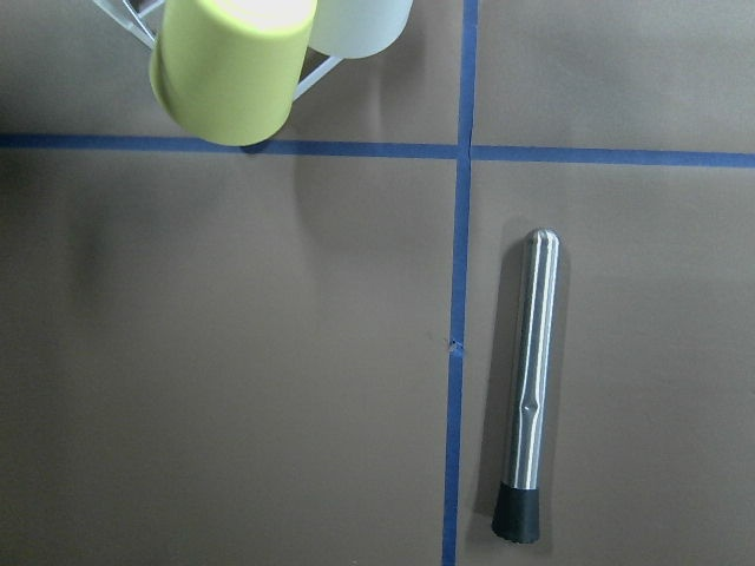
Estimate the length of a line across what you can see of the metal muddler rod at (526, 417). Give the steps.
True span ≈ 20.7 cm
Opposite edges: (513, 541), (548, 230)
Span in the image = sqrt((548 - 513)^2 + (541 - 230)^2) = 313 px
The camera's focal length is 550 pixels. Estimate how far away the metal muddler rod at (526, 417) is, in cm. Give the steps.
Distance from the camera = focal length * true span / span in the image = 550 * 20.7 / 313 = 36.4 cm
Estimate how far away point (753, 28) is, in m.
0.36
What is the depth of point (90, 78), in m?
0.38
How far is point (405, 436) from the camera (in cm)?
38.7
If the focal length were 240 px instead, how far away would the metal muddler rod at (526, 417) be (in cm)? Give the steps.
Distance from the camera = focal length * true span / span in the image = 240 * 20.7 / 313 = 15.9 cm
